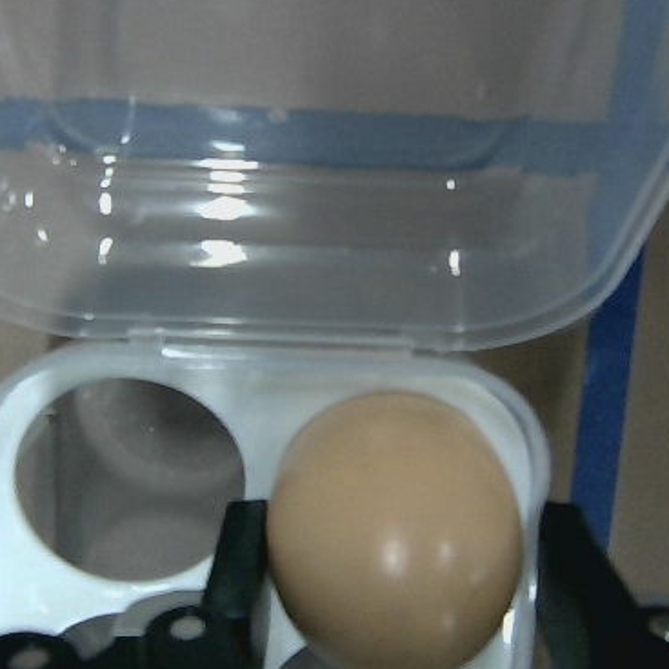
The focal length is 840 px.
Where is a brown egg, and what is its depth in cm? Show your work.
Pixel: (393, 537)
Edges: (269, 553), (521, 525)
Apparent size = √((521 - 269)² + (553 - 525)²) = 254 px
Actual size ≈ 4.2 cm
Distance = focal length × actual size / apparent size = 840 × 4.2 / 254 = 13.9 cm
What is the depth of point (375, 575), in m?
0.13
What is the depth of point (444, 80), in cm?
19.1
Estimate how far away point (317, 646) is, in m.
0.14
